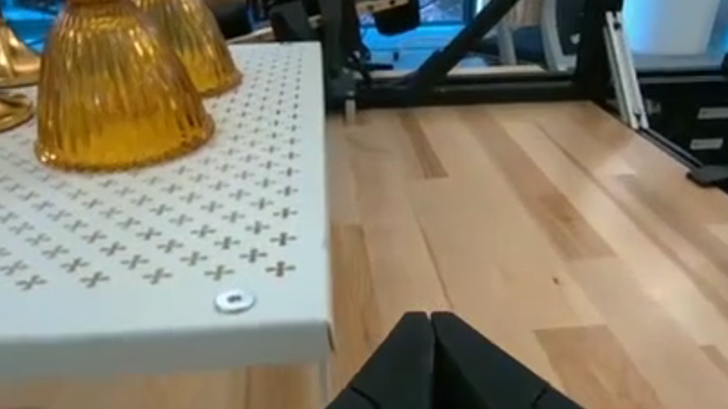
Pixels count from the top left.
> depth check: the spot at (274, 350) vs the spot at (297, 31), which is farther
spot at (297, 31)
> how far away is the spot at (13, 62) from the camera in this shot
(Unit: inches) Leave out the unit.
13.5
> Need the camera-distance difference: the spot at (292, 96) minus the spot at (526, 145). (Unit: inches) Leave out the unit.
-13.0
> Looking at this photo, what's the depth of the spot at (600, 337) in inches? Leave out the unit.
13.5
